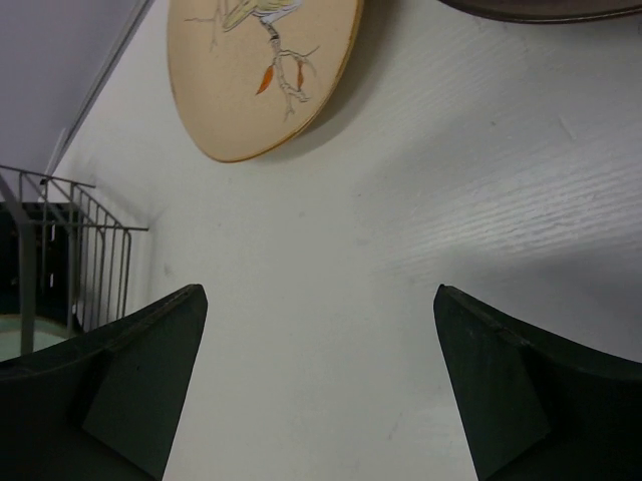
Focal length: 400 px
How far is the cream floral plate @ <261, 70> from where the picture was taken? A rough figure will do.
27 centimeters
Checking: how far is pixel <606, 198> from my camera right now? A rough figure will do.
14 centimeters
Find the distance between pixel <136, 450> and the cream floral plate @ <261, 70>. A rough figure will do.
24 centimeters
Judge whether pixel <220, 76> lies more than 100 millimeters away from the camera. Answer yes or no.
yes
